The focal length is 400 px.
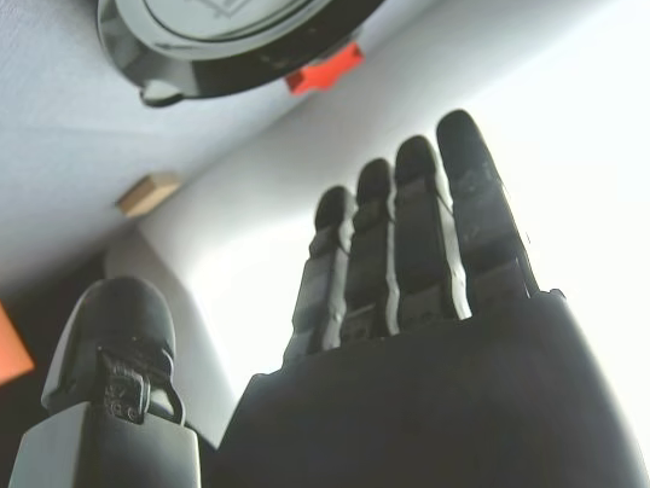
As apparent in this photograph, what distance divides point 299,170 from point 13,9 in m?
0.260

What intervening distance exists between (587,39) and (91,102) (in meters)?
0.331

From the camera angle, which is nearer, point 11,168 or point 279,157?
point 11,168

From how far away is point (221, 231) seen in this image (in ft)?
1.420

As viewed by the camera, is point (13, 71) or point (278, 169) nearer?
point (13, 71)

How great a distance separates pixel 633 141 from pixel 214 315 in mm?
427

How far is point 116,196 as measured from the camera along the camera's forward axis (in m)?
0.365

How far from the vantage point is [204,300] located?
1.503 feet

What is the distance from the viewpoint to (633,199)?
1.026 feet

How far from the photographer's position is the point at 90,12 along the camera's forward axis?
167mm

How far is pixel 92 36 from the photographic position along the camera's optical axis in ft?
0.588

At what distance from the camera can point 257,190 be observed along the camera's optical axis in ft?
1.346

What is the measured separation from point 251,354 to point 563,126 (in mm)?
378

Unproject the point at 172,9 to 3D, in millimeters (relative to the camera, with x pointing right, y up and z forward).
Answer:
(-67, 103, 184)

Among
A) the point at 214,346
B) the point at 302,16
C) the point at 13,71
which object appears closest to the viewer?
the point at 13,71

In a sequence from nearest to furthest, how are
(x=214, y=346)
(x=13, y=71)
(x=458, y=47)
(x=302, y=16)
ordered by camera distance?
(x=13, y=71) < (x=302, y=16) < (x=458, y=47) < (x=214, y=346)

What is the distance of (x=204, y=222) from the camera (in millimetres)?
437

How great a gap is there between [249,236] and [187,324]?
143 mm

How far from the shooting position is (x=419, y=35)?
0.328 meters

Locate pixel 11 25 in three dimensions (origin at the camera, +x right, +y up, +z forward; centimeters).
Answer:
(-11.5, 8.0, 15.2)

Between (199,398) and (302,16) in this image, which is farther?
(199,398)

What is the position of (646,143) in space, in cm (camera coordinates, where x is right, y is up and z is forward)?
(24.4, 7.7, 30.0)

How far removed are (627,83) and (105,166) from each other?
38.7 cm
